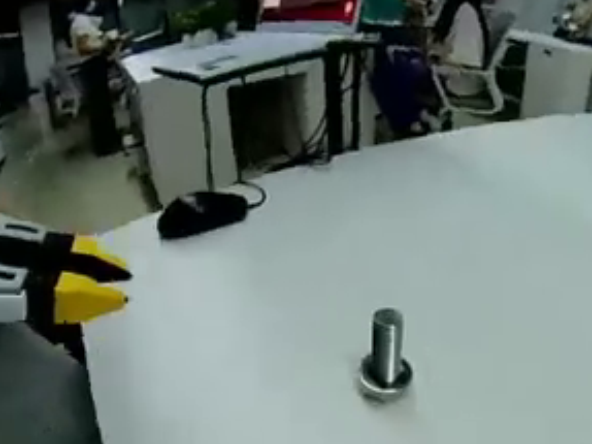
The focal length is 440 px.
Between pixel [343, 186] and pixel [56, 23], the greater distance from the camera belongs to pixel [56, 23].
From where the picture was taken, pixel [306, 89] is about 2267 mm away.
Relative to the camera, pixel [370, 228] sits at a depth of 480 mm.
Pixel [25, 354] lies at roughly 292 mm from the camera.
The distance from the camera to pixel [155, 393] comes out to 307 mm.
Measured from the camera, pixel [355, 399] is 279 mm away.
